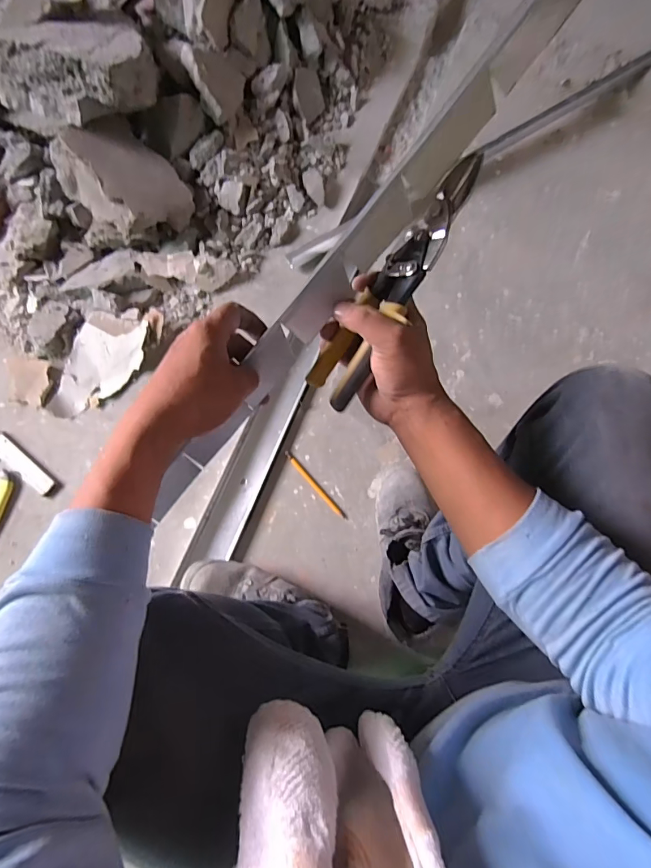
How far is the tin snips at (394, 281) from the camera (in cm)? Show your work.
Opposite edges: (477, 151), (319, 387)
Real span across the view ≈ 25.8 cm
Span in pixels = √((477 − 319)² + (387 − 151)²) = 284 px
Focal length ≈ 440 px
Distance from the camera = focal length × real span ÷ span in pixels = 440 × 25.8 ÷ 284 = 40.0 cm
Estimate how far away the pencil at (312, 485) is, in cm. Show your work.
Opposite edges: (286, 452), (345, 519)
Real span across the view ≈ 16.6 cm
Span in pixels = √((345 − 286)² + (519 − 452)²) = 89 px
Distance from the camera = focal length × real span ÷ span in pixels = 440 × 16.6 ÷ 89 = 82.1 cm
